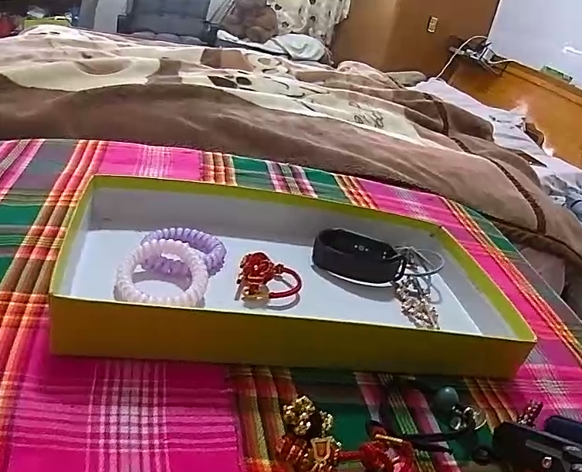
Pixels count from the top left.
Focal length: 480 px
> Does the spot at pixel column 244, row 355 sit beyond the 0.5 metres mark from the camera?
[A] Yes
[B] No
[B]
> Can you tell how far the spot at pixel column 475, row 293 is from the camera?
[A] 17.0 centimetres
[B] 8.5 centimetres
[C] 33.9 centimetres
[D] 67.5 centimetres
[C]
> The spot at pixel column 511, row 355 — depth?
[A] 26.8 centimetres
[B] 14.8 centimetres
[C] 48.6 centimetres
[A]
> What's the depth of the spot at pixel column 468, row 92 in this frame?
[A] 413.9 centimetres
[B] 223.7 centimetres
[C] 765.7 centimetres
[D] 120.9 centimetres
[B]
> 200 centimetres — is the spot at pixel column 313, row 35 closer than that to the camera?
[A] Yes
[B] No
[B]
